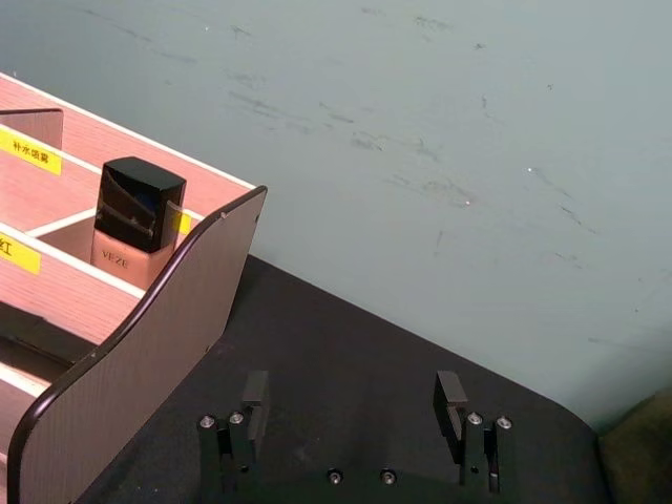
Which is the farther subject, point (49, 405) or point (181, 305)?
point (181, 305)

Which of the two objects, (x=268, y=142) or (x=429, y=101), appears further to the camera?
(x=268, y=142)

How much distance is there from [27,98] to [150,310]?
0.230m

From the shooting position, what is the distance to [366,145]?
42.2 cm

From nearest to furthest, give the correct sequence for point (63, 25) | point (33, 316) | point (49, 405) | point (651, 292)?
point (49, 405) < point (33, 316) < point (651, 292) < point (63, 25)

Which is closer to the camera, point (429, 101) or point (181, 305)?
point (181, 305)

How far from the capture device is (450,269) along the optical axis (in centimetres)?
44.4

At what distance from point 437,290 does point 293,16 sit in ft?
1.038

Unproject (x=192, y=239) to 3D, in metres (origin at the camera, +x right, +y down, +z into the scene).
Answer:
(-0.072, -0.006, 0.212)

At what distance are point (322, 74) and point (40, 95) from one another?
0.239 m

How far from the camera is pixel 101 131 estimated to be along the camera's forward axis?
0.991 ft

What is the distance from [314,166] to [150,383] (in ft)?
0.916

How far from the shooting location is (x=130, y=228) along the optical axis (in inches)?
8.84

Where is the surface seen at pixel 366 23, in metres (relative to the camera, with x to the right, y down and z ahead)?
(0.031, -0.213, 0.382)

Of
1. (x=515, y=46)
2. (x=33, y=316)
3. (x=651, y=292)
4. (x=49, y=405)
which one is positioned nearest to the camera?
(x=49, y=405)

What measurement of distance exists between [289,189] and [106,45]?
26.2 centimetres

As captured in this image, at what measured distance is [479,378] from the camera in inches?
16.93

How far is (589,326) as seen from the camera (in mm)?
426

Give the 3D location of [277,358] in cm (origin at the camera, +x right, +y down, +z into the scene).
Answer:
(-4.7, 9.0, 34.9)

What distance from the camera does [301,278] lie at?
0.497 m

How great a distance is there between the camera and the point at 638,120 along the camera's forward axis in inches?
13.81

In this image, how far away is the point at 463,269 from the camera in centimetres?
44.0

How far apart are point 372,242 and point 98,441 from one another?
318 mm
